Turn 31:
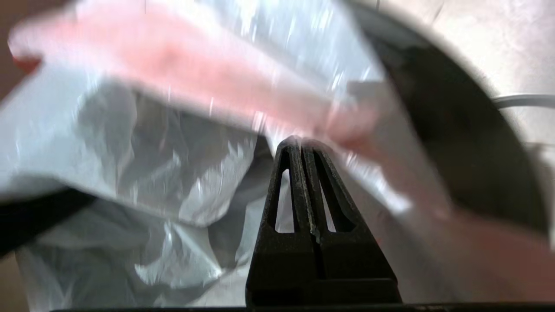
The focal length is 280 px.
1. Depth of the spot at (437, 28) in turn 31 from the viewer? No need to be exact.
34 cm
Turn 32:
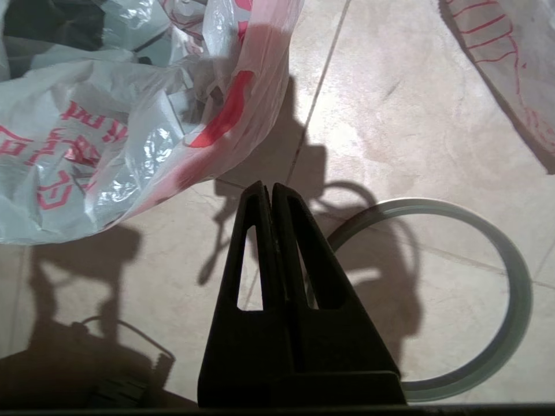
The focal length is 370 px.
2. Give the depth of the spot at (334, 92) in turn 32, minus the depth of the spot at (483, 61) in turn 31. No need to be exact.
8 cm
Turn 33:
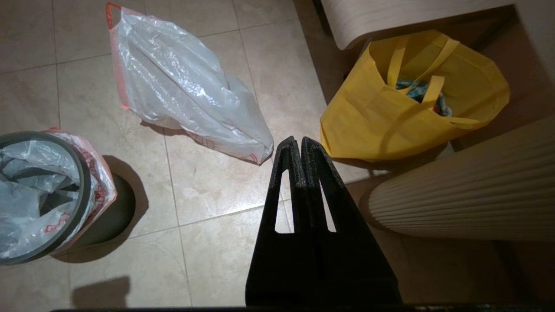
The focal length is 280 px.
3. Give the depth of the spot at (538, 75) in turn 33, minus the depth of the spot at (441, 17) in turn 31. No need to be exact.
26 cm
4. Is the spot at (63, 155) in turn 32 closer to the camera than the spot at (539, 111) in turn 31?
Yes
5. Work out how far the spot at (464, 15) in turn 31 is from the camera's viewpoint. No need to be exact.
33 cm
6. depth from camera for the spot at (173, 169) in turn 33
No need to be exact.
83 cm
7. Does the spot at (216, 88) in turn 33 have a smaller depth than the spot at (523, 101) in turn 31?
No
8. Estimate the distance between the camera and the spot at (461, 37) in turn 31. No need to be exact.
33 cm
